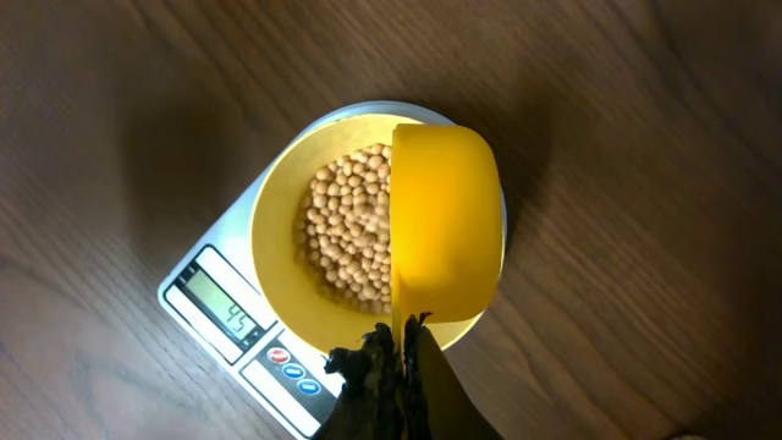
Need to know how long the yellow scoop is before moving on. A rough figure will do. 6 centimetres
